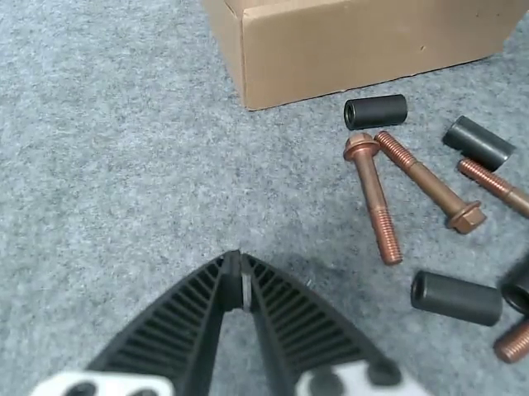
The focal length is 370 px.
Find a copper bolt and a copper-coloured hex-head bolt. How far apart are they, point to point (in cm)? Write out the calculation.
Copper bolt: at (493, 183), depth ≈ 20.8 cm
Copper-coloured hex-head bolt: at (465, 216), depth ≈ 18.8 cm
Gap in the image plane ≈ 3.1 cm
Depth gap = 20.8 - 18.8 = 2.0 cm
Distance = √(gap in the image plane² + depth gap²) = √(3.1² + 2.0²) = 3.7 cm
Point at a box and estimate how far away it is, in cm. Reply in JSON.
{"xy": [289, 49], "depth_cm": 20.8}
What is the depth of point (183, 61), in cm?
26.7
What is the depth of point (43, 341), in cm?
17.0
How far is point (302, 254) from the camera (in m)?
0.19
